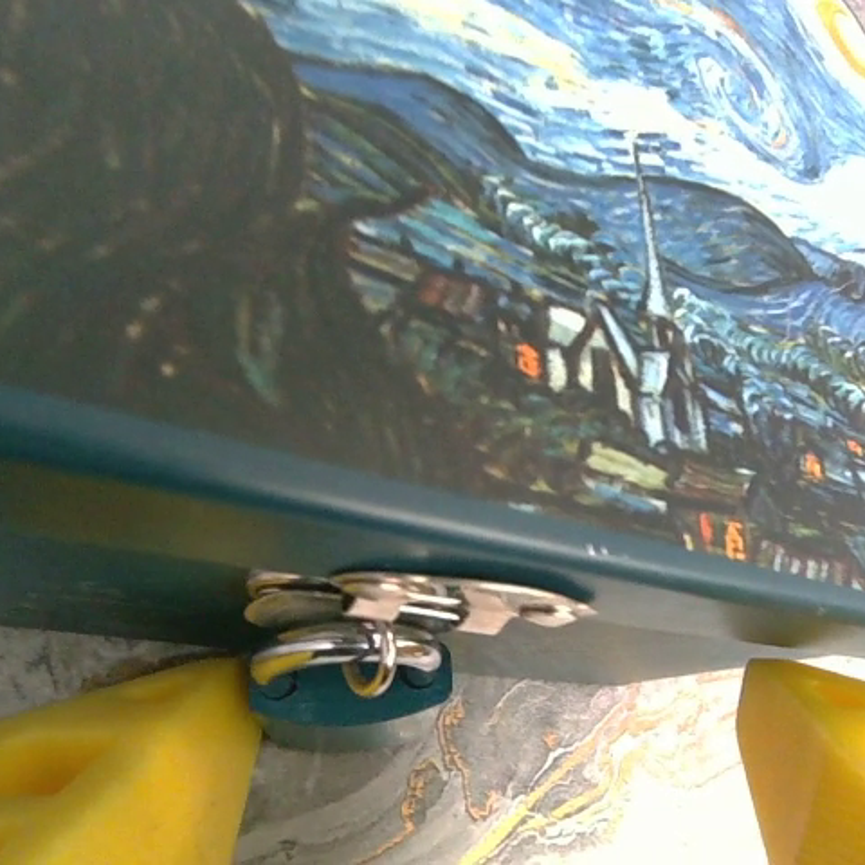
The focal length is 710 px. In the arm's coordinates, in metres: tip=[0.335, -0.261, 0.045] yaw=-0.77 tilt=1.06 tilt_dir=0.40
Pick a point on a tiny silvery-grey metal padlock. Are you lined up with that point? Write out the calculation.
Tiny silvery-grey metal padlock: at (345, 676)
Spot straight below the gripper: (498, 699)
Gap right in the picture ≈ -0.020 m
Gap up in the picture ≈ 0.002 m
Picture right, in the arm's axes = (cos(yaw), sin(yaw)) = (cos(-0.77), sin(-0.77)) = (0.718, -0.696)
Picture up, in the arm's axes = (-sin(yaw), cos(yaw)) = (0.696, 0.718)
Move = gap right × picture right + gap up × picture up = -0.020 × (0.718, -0.696) + 0.002 × (0.696, 0.718) = (-0.013, 0.015) m
New position = tip + move = (0.335, -0.261) + (-0.013, 0.015) = (0.322, -0.246) m
Distance to move = √((-0.013)² + 0.015²) = 0.01985 m
Lined up (within 0.02 m)? 0.01985 < 0.02, so yes
